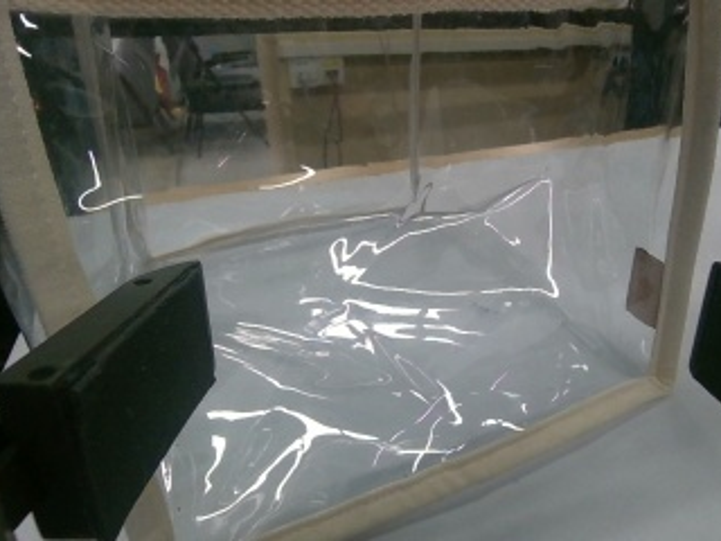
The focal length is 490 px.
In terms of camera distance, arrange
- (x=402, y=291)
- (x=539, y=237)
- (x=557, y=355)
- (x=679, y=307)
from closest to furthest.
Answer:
(x=679, y=307) < (x=557, y=355) < (x=402, y=291) < (x=539, y=237)

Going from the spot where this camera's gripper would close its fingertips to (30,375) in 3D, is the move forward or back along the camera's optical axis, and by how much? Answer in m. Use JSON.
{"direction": "back", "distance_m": 0.052}

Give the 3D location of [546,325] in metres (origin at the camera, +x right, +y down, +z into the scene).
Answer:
(0.100, 0.030, 0.255)

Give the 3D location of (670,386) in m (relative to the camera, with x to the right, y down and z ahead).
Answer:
(0.136, 0.051, 0.204)

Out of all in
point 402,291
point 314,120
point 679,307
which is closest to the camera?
point 679,307

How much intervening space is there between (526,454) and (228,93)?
1.220 feet

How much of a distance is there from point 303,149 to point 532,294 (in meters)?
0.268

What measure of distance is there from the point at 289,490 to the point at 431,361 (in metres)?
0.089

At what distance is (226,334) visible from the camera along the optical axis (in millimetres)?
261

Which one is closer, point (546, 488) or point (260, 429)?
point (546, 488)

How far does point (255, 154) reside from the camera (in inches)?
17.66

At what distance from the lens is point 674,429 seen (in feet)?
0.615

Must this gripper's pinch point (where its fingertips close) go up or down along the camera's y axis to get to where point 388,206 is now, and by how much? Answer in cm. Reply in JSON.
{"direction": "up", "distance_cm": 5.5}

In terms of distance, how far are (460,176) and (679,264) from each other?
0.974 feet

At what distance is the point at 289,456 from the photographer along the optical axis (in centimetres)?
19.1

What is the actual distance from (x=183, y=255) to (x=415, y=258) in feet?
0.515

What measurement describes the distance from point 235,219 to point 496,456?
0.285 m

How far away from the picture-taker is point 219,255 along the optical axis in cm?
33.8

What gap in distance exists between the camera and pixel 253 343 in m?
0.253

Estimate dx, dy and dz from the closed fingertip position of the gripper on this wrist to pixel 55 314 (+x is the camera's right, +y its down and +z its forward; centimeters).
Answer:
(-8.5, 0.8, 0.1)

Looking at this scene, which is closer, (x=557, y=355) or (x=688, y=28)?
(x=688, y=28)

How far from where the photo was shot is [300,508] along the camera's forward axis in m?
0.172

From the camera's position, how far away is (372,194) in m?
0.432

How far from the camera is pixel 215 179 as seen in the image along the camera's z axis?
444 mm

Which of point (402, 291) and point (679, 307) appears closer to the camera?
point (679, 307)

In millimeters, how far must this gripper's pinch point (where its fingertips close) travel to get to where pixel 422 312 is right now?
161

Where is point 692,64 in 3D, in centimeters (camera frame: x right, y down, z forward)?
(11.0, -6.8, 15.2)
